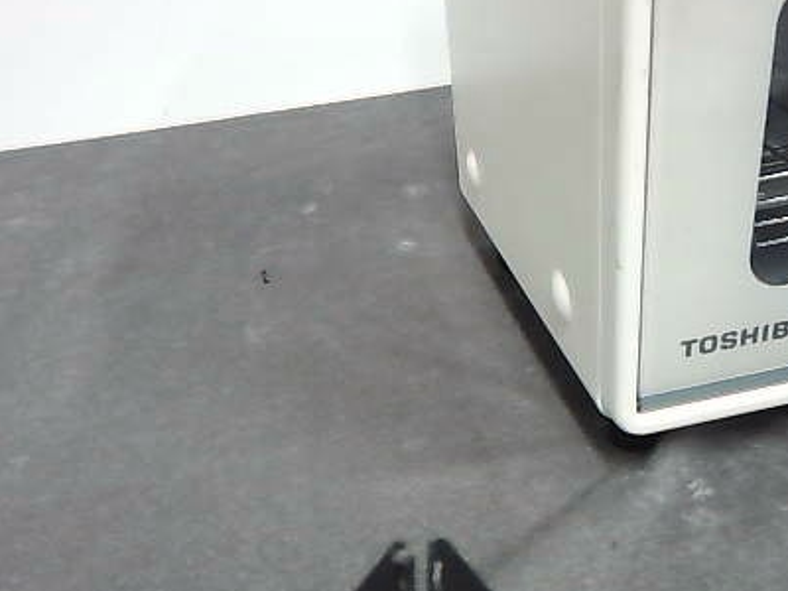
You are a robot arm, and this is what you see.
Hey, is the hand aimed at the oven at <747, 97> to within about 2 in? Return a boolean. false
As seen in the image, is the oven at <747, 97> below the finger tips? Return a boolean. false
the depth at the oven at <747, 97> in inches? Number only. 9.0
